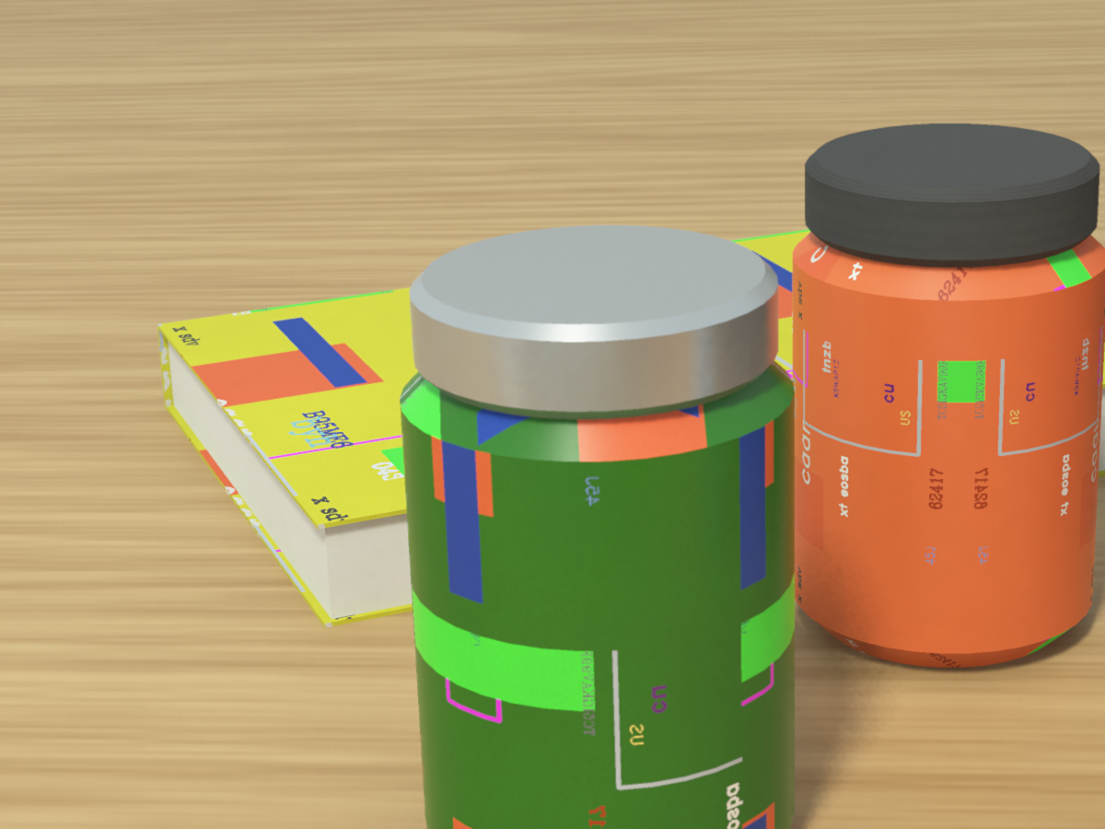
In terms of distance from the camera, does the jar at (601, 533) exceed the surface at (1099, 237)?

Nope.

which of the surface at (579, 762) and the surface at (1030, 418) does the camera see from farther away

surface at (1030, 418)

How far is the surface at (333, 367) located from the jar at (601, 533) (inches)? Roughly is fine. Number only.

9

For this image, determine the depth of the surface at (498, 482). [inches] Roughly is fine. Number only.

14

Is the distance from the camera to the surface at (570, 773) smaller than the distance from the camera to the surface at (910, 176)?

Yep.

